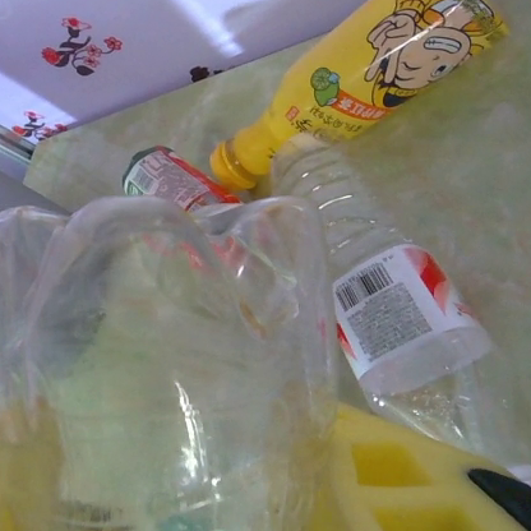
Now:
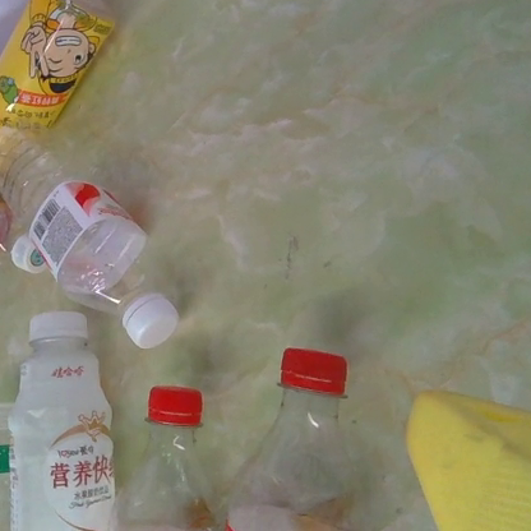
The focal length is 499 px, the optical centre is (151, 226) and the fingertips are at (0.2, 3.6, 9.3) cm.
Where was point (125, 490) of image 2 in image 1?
out of view
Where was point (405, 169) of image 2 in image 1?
out of view
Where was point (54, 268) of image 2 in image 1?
[362, 361]
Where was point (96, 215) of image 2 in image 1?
[454, 315]
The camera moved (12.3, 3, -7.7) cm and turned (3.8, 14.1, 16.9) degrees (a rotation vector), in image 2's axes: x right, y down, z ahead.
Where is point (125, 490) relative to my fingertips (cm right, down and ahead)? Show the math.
Same point in image 1: out of view, so can't triangulate
Estimated depth ≈ 30.0 cm
Right of the camera = (x - centre x) · depth / focal length = (125 - 151) · 30.0 / 499 = -1.6 cm
Down from the camera = (y - centre y) · depth / focal length = (490 - 226) · 30.0 / 499 = 15.9 cm
From the fingertips = (right, down, depth) - fingertips = (-1.6, 15.9, 30.0) - (0.2, 3.6, 9.3) = (-1.8, 12.3, 20.7) cm
Between the fingers? no
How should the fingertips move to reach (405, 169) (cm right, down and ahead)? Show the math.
Same point in image 1: out of view, so can't triangulate
Estimated depth ≈ 25.9 cm
Right of the camera = (x - centre x) · depth / focal length = (405 - 151) · 25.9 / 499 = 13.2 cm
Down from the camera = (y - centre y) · depth / focal length = (169 - 226) · 25.9 / 499 = -3.0 cm
From the fingertips = (right, down, depth) - fingertips = (13.2, -3.0, 25.9) - (0.2, 3.6, 9.3) = (13.0, -6.6, 16.6) cm
Between the fingers? no
